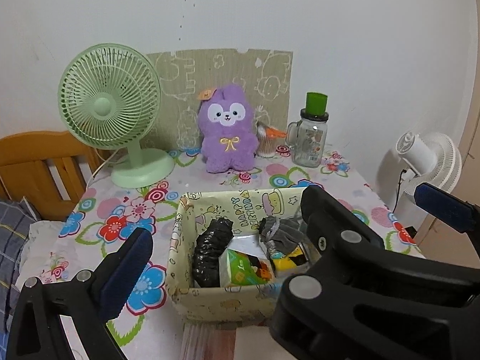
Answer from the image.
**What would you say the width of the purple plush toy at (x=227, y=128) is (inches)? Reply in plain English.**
The purple plush toy at (x=227, y=128) measures 5.0in across.

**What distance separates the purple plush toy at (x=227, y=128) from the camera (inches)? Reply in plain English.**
Looking through the camera, the purple plush toy at (x=227, y=128) is about 19.7in away.

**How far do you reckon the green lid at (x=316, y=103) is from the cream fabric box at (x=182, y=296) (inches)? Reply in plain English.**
Measured point to point, the green lid at (x=316, y=103) and the cream fabric box at (x=182, y=296) are 18.3in apart.

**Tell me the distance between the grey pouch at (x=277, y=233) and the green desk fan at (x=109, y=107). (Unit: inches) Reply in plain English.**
The straight-line distance between the grey pouch at (x=277, y=233) and the green desk fan at (x=109, y=107) is 13.5in.

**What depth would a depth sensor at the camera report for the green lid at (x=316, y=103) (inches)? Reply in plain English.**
From where the picture was taken, the green lid at (x=316, y=103) is about 18.7in away.

